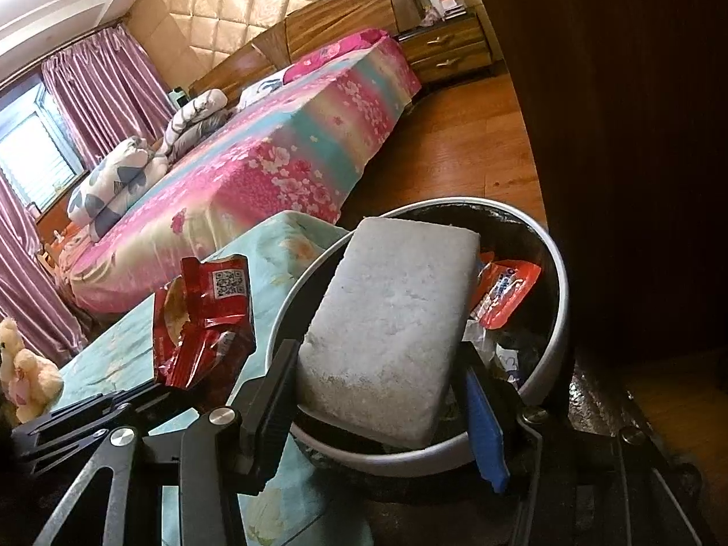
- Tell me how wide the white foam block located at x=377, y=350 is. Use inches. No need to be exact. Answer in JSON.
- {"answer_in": 2}
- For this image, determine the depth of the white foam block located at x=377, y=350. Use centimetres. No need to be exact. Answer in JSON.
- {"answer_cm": 10}
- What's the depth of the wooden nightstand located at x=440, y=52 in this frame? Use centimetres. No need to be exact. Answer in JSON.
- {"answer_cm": 175}
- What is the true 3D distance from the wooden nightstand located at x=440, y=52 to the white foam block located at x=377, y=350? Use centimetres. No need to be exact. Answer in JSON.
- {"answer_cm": 208}
